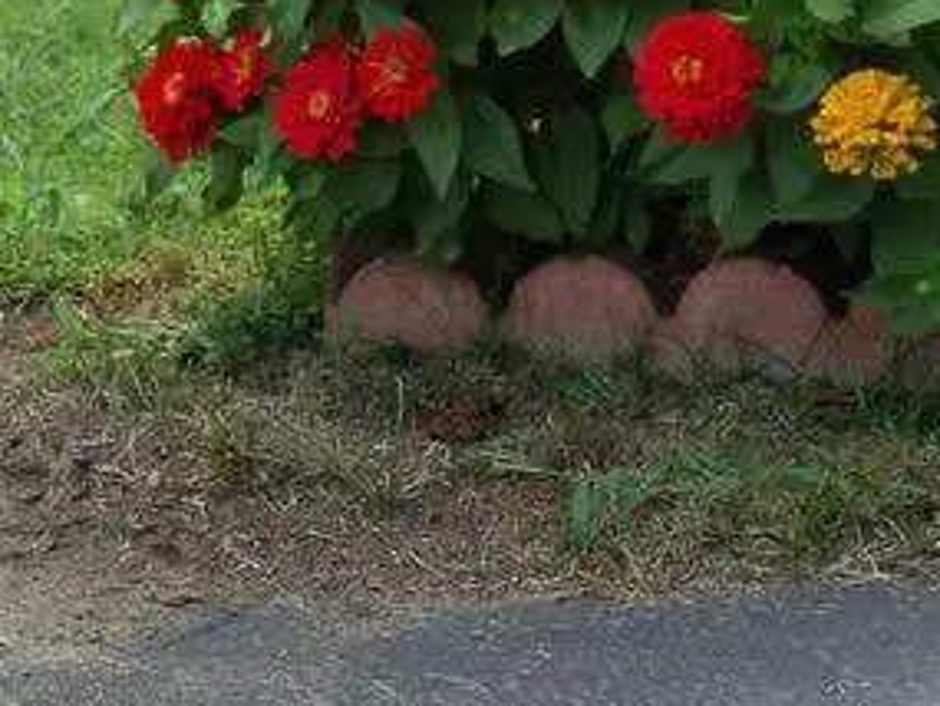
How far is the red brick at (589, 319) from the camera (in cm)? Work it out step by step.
Edge pixels: (503, 315), (658, 315)
Actual size ≈ 14.1 cm
Apparent size = 658 - 503 = 155 px
Focal length ≈ 5970 px
Distance from the camera = focal length × actual size / apparent size = 5970 × 14.1 / 155 = 543.1 cm
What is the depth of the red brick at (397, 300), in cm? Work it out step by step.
Edge pixels: (330, 298), (488, 315)
Actual size ≈ 14.7 cm
Apparent size = √((488 - 330)² + (315 - 298)²) = 159 px
Distance from the camera = focal length × actual size / apparent size = 5970 × 14.7 / 159 = 551.9 cm
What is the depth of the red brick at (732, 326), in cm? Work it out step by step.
Edge pixels: (662, 320), (830, 320)
Actual size ≈ 15.2 cm
Apparent size = 830 - 662 = 168 px
Distance from the camera = focal length × actual size / apparent size = 5970 × 15.2 / 168 = 540.1 cm
